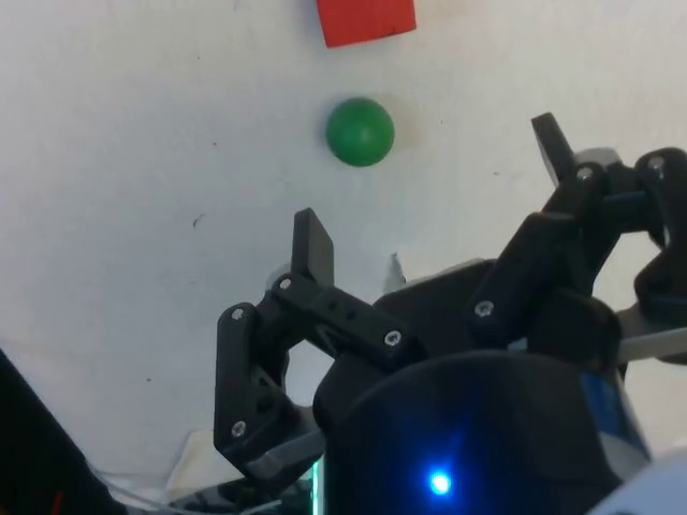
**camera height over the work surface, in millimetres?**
The camera is at 391mm.

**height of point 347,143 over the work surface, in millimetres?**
It's 36mm up.

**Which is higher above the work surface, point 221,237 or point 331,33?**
It's point 331,33.

